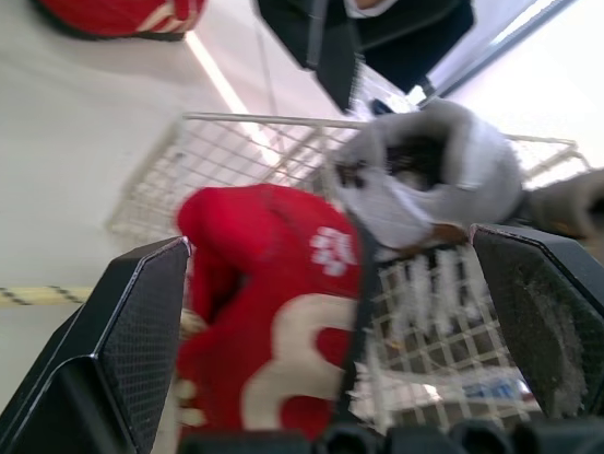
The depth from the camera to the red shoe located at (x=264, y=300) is 12.7cm.
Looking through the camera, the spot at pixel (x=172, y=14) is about 37.3cm away.
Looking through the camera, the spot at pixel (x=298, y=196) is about 14.0cm away.
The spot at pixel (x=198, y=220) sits 12.3cm from the camera.
